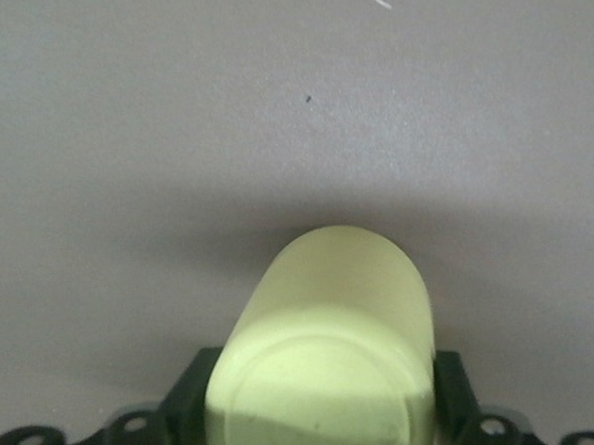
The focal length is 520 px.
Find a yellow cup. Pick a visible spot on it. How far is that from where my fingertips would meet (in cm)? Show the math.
Where the fingertips would meet: pixel (333, 376), depth ≈ 16.4 cm
Yellow cup: pixel (320, 399), depth ≈ 12.2 cm
Ahead = object depth - fingertip depth = 12.2 - 16.4 = -4.2 cm
Right of the fingertips ≈ 0.0 cm
Down from the fingertips ≈ -1.0 cm
Distance = sqrt(ahead^2 + right^2 + down^2) = sqrt((-4.2)^2 + 0.0^2 + (-1.0)^2) = 4.3 cm
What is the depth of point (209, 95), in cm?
20.1
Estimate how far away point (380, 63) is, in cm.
20.0
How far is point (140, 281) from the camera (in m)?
0.203
